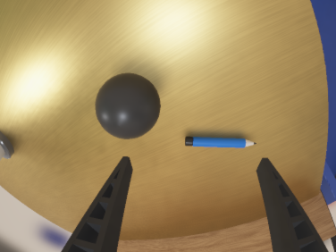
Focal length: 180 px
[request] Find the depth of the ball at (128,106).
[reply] I'd estimate 14.3 cm.
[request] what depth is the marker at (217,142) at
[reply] Estimated at 22.7 cm.
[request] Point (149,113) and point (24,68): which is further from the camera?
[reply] I think point (24,68).
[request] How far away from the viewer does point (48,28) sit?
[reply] About 15.3 cm from the camera.
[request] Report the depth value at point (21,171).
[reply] The camera is 38.5 cm from point (21,171).
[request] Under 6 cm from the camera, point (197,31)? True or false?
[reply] false
